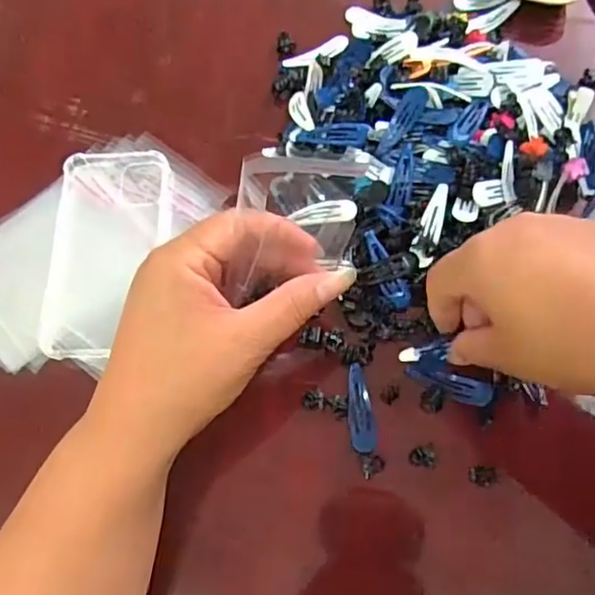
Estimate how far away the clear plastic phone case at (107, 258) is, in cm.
36.5
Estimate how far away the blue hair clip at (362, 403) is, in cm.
32.3
